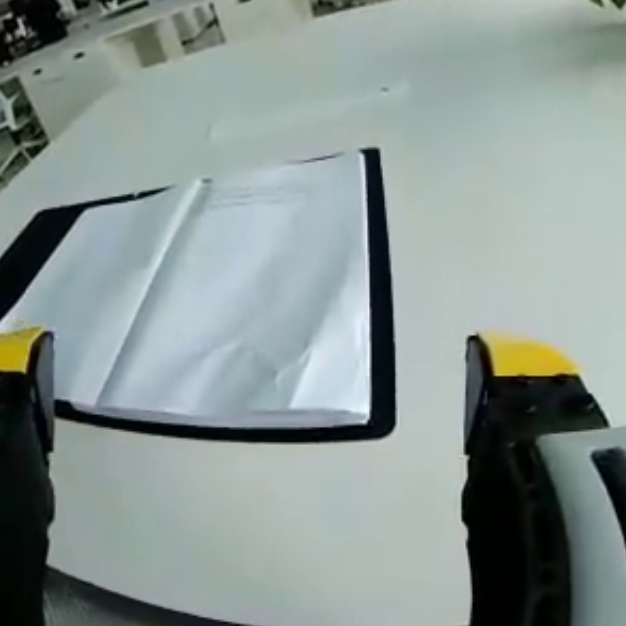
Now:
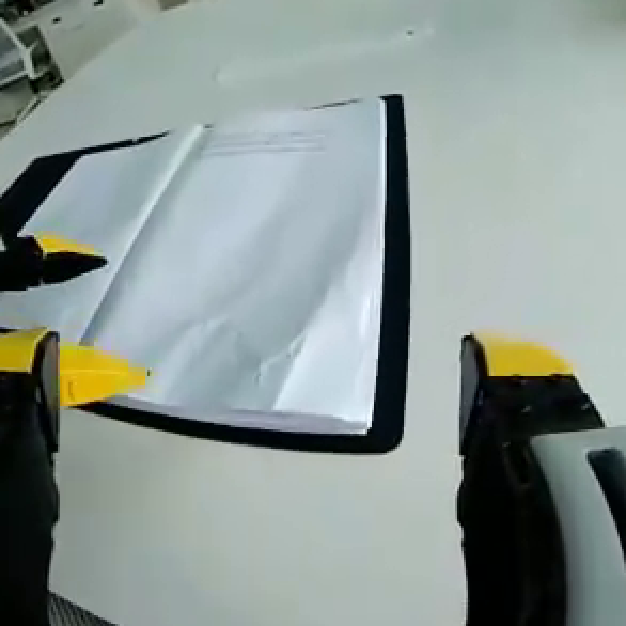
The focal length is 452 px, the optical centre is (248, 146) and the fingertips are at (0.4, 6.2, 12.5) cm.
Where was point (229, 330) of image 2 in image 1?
[246, 350]
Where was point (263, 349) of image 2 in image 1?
[277, 362]
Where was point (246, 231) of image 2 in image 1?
[251, 272]
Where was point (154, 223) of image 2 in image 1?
[167, 269]
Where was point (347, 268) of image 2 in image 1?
[340, 297]
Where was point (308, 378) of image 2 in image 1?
[316, 381]
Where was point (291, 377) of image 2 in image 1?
[302, 382]
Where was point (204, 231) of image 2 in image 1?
[213, 274]
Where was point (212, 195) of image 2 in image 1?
[217, 242]
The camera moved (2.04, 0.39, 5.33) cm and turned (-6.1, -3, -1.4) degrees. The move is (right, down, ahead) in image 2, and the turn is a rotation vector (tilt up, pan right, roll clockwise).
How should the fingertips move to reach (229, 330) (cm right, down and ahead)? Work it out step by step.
Match in image 1: (246, 350)
Lens distortion: significant, but it mostly cancels in the depth
With the camera's turn undone = (246, 350) rotated by (6.1, 3, 1.4) degrees = (265, 295)
Disparity in x = 265 - 229 = 36 px
Pixels from centre = 265 - 248 = 17 px
Depth = (focal length · move right - pixels from centre · move ahead) / disparity = (452 · 2.04 - 17 · 5.33) / 36 = (922.08 - 90.61) / 36 = 831.47 / 36 = 23.1 cm
Right of the camera ≈ -1.0 cm
Down from the camera ≈ 10.0 cm
From the fingertips = (right, down, depth) - fingertips = (-1.0, 10.0, 23.1) - (0.4, 6.2, 12.5) = (-1.4, 3.8, 10.6) cm
Between the fingers? no
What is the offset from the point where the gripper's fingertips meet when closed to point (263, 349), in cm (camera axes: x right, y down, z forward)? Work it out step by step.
Match in image 1: (277, 362)
Lens distortion: too large to triangulate
Estimated depth ≈ 21.4 cm
Right of the camera ≈ 0.8 cm
Down from the camera ≈ 10.3 cm
From the fingertips = (right, down, depth) - fingertips = (0.8, 10.3, 21.4) - (0.4, 6.2, 12.5) = (0.4, 4.1, 8.9) cm
Between the fingers? no
